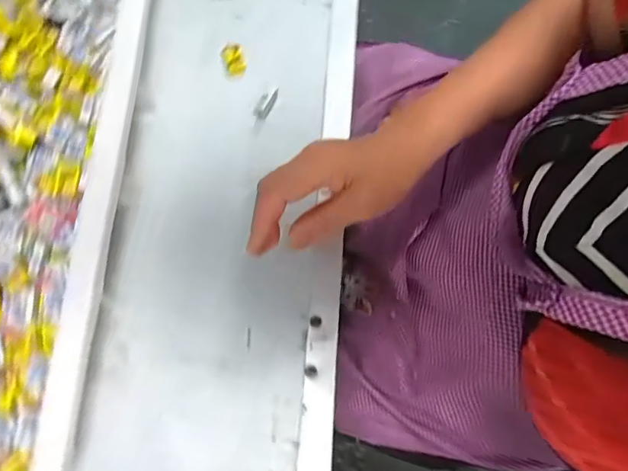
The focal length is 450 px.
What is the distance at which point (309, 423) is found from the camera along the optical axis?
346 mm

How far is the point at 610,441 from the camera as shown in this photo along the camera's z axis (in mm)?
208

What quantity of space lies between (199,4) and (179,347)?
32.4 cm

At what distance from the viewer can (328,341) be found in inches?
14.21

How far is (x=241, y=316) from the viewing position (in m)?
0.37

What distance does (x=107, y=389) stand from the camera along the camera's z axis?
348 mm

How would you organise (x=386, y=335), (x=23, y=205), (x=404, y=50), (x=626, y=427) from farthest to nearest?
(x=404, y=50) > (x=386, y=335) > (x=23, y=205) > (x=626, y=427)

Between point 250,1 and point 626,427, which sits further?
point 250,1

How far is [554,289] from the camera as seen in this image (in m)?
0.24

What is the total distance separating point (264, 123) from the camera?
1.346 ft

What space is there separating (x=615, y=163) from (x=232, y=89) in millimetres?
309

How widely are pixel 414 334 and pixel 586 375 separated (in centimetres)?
16.8

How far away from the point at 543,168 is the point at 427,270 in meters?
0.15

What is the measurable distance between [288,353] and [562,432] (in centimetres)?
19.7

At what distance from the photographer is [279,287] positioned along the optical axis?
372 mm

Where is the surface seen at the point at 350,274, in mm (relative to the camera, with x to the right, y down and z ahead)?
(37, 40, 457)

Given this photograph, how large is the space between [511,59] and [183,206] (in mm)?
281

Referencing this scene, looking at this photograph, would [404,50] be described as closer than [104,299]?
No

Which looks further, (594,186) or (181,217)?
(181,217)

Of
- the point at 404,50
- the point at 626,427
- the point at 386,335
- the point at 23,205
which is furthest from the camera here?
the point at 404,50

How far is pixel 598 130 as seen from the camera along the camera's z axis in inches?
8.65

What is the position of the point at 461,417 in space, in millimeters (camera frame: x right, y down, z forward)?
(120, 148, 367)

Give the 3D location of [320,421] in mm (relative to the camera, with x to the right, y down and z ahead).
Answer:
(5, 145, 348)
